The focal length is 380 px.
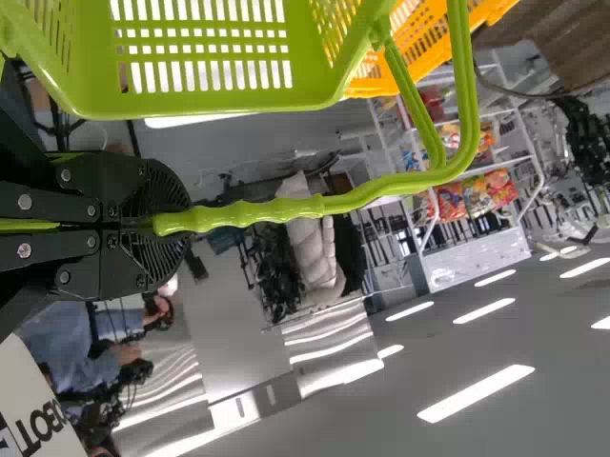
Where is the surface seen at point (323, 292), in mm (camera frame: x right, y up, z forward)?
(194, -682, 3766)

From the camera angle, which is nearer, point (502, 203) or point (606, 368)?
point (502, 203)

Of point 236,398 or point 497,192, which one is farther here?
point 236,398

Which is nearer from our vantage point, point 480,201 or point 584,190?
point 480,201

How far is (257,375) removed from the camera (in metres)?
4.156

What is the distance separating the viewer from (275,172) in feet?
13.064

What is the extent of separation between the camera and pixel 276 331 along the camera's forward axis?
14.378 feet

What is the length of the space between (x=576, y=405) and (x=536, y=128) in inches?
111.50

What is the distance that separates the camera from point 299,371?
400.7 centimetres

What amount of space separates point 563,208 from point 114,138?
146.59 inches

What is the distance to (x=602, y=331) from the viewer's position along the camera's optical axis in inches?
158.19

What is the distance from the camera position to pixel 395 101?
1937 millimetres

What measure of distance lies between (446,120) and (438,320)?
18.474 ft

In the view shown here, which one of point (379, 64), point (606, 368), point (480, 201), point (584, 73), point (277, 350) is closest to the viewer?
point (379, 64)

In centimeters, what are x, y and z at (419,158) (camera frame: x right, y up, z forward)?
(56.3, 32.4, 182.3)

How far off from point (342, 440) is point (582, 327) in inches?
122.84

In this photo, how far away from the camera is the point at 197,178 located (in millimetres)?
3482

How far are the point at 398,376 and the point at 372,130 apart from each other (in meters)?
3.067

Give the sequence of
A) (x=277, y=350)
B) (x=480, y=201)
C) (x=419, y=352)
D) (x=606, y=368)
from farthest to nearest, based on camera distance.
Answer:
(x=419, y=352)
(x=277, y=350)
(x=606, y=368)
(x=480, y=201)

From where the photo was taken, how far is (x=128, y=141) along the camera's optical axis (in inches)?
95.14

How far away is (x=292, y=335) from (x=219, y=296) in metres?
1.049

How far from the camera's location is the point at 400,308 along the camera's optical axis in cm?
911.4

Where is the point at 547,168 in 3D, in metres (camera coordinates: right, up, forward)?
(2.292, 0.528, 3.495)
